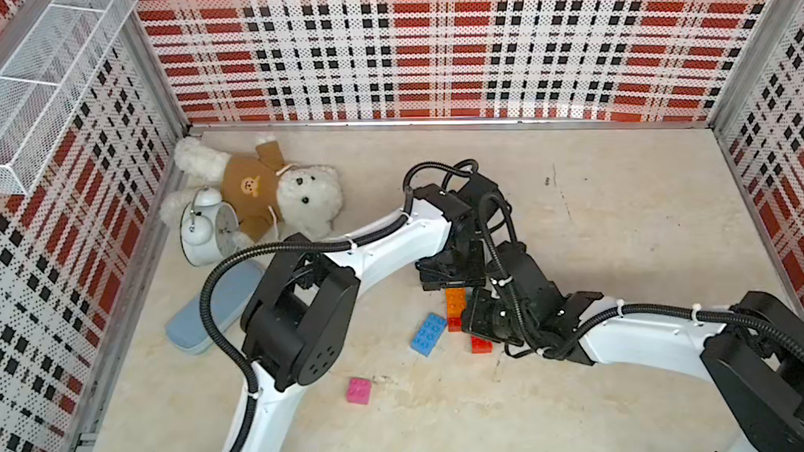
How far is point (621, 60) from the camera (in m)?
1.17
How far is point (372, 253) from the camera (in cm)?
59.4
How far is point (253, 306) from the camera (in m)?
0.57
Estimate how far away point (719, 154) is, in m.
1.21
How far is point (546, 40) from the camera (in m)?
1.13
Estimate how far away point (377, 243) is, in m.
0.61
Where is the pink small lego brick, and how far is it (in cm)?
(358, 388), 86.2 cm
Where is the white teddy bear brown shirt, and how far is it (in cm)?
(270, 198), 102.9 cm
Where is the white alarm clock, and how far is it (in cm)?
(208, 232), 92.8 cm
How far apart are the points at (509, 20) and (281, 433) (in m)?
0.81
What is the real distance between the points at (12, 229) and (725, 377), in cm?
87.2
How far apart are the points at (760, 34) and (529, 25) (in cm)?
43.4
